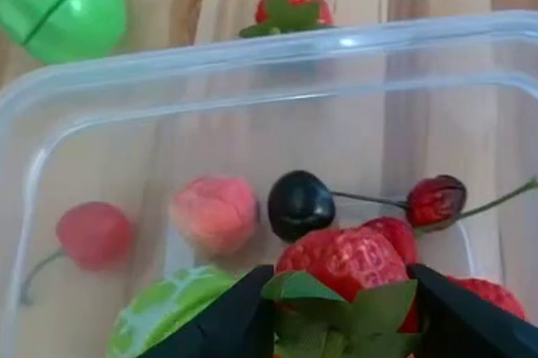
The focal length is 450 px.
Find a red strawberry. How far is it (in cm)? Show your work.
Pixel: (402, 236)
Endpoints: (377, 218), (417, 253)
Span in pixels = √((417 − 377)² + (253 − 218)²) = 53 px
Actual span ≈ 1.8 cm
Depth = focal length × actual span / span in pixels = 450 × 1.8 / 53 = 15.3 cm
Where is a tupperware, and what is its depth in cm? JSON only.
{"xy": [491, 98], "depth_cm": 17.4}
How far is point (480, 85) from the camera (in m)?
0.18
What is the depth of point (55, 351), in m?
0.17
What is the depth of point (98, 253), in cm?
16.6
